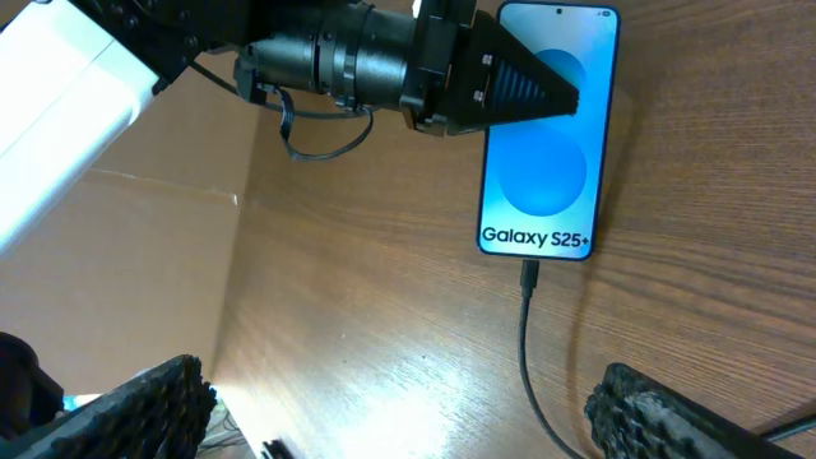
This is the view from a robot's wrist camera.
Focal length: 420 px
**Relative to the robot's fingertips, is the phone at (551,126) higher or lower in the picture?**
Higher

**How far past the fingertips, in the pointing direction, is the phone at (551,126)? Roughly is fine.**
19 centimeters

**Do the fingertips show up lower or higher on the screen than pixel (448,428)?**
Higher

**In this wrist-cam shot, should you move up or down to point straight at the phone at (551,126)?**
Up

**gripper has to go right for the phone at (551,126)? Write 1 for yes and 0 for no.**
1

